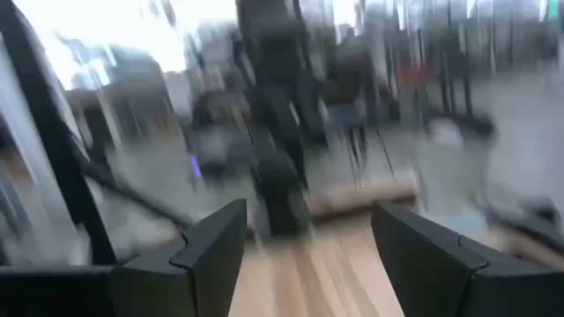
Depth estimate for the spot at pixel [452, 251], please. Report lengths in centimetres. Around 6.6 cm.
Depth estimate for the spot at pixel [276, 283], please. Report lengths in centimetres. Around 46.7 cm.
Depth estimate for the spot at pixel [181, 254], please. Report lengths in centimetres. Around 6.3 cm.
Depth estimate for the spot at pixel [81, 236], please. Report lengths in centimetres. Around 52.9 cm.
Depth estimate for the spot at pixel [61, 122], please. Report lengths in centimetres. Around 49.9 cm.
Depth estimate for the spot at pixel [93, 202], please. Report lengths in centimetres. Around 54.3 cm.
